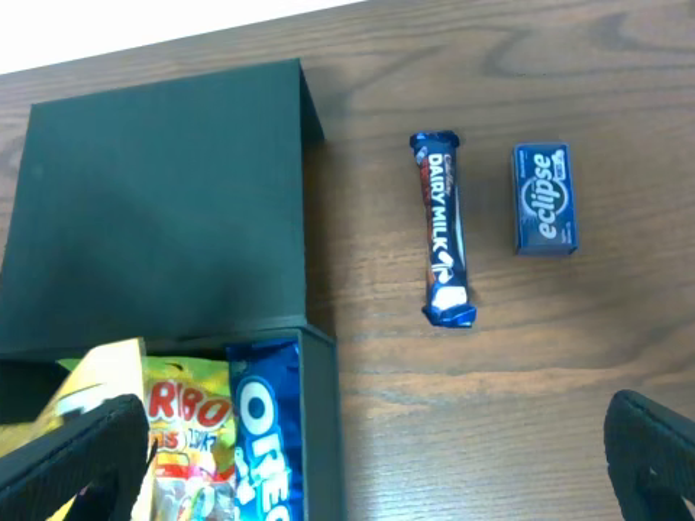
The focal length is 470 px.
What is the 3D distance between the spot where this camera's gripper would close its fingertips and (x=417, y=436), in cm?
23.4

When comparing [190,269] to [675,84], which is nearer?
[190,269]

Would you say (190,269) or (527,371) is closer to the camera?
(190,269)

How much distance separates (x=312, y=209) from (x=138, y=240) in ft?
0.422

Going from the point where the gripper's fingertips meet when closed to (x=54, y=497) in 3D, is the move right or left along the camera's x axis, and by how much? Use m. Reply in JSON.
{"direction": "left", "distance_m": 0.050}

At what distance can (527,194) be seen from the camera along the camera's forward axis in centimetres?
31.7

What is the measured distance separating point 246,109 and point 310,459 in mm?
219

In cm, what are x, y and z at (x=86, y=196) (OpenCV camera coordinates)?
(-17.1, -4.2, 31.4)

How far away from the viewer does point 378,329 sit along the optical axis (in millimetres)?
334

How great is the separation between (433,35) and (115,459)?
399 millimetres

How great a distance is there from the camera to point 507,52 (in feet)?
1.235

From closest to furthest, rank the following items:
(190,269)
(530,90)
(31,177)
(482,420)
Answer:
(190,269)
(482,420)
(31,177)
(530,90)

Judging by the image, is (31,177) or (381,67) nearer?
(31,177)

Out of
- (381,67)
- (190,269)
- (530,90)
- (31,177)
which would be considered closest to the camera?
(190,269)

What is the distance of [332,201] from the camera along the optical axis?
369 mm

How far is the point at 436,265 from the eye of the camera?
0.309 metres

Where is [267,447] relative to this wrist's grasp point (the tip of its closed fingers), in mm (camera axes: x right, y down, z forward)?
(-49, 70, 170)

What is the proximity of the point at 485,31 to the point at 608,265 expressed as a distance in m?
0.218

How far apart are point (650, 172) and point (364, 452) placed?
28.3 centimetres

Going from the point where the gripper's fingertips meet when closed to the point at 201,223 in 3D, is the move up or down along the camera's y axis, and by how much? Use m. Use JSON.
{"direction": "up", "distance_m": 0.057}

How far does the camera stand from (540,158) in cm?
32.2

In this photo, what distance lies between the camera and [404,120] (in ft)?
1.235

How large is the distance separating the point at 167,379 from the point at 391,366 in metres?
0.146

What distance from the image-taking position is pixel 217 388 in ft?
0.982

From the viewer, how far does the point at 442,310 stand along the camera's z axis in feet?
0.995

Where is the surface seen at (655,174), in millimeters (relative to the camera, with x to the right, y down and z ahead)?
(223, -62, 327)

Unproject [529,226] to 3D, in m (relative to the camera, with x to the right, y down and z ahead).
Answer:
(0.123, -0.023, 0.311)
